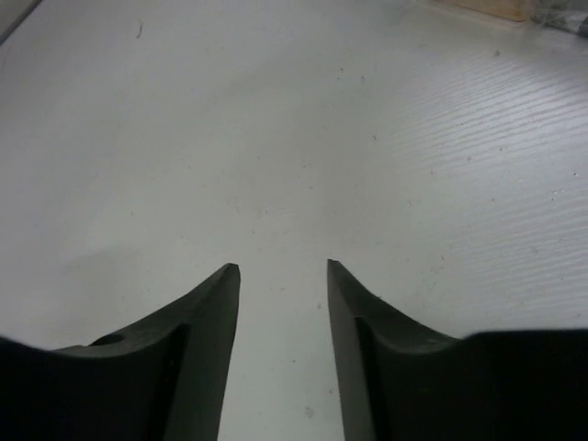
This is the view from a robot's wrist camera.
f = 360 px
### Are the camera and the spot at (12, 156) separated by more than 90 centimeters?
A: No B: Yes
A

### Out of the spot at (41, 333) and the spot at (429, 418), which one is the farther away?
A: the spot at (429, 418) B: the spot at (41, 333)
B

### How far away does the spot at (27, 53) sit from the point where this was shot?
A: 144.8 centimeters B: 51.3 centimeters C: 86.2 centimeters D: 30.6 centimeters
B

